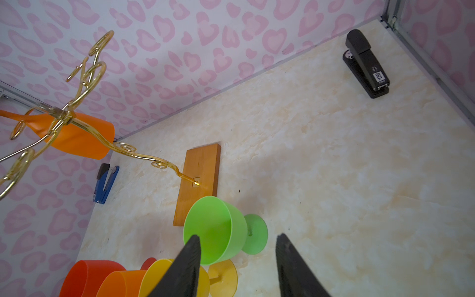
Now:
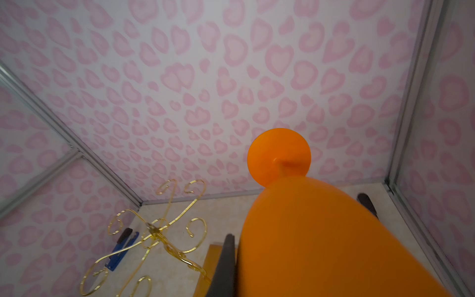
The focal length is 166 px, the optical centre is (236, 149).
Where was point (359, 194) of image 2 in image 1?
[350, 32]
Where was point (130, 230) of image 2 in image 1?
[108, 165]
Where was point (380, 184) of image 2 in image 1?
[376, 21]
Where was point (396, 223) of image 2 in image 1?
[394, 56]
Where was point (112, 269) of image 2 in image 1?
[102, 202]
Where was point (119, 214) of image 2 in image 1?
hidden
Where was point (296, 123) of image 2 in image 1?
out of view
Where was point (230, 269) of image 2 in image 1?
on the gripper
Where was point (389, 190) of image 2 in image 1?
[387, 26]
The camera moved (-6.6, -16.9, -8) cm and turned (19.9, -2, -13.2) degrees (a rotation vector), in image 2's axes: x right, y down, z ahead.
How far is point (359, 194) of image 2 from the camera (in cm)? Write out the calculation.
Match in image 1: (350, 32)
Lens distortion: small, but non-square pixels can throw off triangulation
Depth by eye ≈ 49.9 cm
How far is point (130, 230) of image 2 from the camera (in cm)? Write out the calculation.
Match in image 1: (108, 165)
Lens distortion: small, but non-square pixels can throw off triangulation
Depth by eye ≈ 75.3 cm
